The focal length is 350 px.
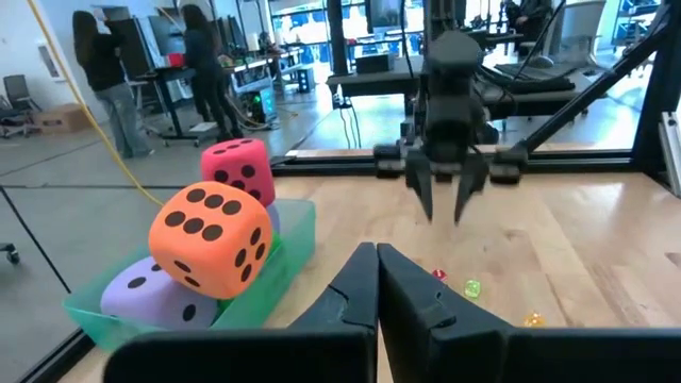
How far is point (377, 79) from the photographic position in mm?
1058

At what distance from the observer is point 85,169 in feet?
12.09

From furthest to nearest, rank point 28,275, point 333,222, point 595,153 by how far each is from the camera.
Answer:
point 28,275 > point 595,153 > point 333,222

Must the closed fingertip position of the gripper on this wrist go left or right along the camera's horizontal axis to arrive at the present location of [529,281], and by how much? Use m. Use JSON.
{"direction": "right", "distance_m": 0.207}

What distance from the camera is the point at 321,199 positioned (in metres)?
0.66

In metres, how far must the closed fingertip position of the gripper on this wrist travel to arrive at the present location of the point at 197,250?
0.20

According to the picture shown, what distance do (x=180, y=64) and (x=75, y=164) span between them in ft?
5.65

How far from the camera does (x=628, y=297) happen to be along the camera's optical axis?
0.36 meters

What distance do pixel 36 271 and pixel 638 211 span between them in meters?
2.74

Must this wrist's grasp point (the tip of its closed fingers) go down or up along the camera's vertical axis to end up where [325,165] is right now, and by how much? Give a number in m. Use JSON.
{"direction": "up", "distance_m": 0.087}

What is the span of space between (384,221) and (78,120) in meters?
6.25

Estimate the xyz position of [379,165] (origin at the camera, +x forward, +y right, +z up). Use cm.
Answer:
(44.5, 4.7, 3.8)

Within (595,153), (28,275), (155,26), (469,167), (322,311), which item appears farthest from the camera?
(155,26)

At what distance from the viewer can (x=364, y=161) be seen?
0.78m

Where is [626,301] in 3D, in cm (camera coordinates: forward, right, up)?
(35.7, 29.7, -11.2)

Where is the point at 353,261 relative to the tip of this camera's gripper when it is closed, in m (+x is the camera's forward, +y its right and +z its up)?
(-0.018, -0.007, 0.002)

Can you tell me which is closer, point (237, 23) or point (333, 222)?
point (333, 222)

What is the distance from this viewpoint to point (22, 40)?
4.86 meters

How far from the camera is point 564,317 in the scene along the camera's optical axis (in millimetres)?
349

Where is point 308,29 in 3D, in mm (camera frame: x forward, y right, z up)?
(4518, -462, 2188)

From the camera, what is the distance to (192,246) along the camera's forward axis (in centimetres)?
27.2

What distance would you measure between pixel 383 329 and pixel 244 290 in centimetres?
24.1

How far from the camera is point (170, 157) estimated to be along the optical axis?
12.376 feet

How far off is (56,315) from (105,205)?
1.35 meters

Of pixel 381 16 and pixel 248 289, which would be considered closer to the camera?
pixel 248 289

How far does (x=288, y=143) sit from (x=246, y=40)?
1.85m

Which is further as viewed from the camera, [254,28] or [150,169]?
[254,28]
